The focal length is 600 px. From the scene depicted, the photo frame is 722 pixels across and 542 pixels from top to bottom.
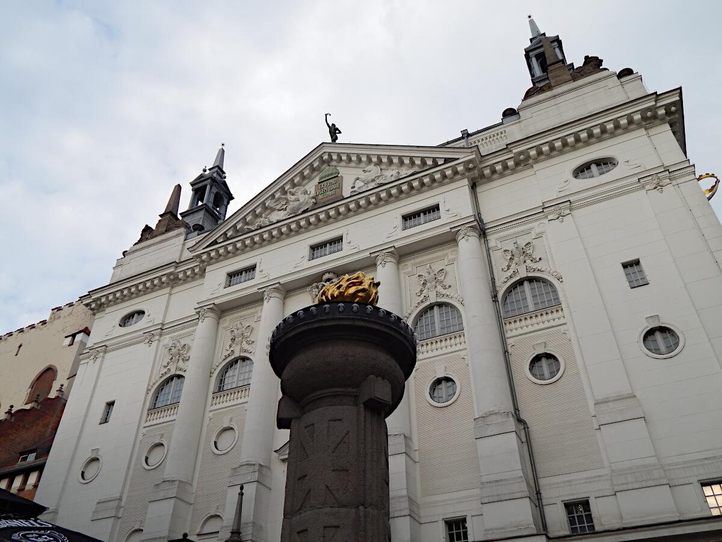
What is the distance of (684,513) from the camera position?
49.3ft

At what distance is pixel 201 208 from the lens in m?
39.8

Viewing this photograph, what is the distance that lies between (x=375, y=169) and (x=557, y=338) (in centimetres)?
1248

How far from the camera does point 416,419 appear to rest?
20531 mm

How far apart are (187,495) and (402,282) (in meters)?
11.8

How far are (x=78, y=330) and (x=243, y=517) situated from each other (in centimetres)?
2392

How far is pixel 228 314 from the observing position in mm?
28312

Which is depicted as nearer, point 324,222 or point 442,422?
point 442,422

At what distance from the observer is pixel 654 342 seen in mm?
18203

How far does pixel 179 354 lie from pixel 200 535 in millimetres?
8880

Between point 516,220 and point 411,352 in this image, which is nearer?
point 411,352

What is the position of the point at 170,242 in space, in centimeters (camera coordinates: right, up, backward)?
(-1086, 159, -3397)

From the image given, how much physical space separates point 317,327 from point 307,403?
139 cm

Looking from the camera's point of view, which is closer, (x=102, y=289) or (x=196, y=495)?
(x=196, y=495)

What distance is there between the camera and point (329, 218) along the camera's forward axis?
27.6 metres

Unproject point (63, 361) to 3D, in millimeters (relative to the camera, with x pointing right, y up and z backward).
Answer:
(-19192, -5841, -38438)

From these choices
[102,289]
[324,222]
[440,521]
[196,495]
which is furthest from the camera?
[102,289]

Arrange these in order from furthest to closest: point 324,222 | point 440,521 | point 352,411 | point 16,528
point 324,222 → point 440,521 → point 16,528 → point 352,411

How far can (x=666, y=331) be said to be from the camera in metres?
18.2

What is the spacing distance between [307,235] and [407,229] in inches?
203

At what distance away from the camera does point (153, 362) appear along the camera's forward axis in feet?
93.0

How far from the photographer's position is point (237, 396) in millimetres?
25000

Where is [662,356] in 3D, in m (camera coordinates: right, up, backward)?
(8.95, -2.52, -17.67)
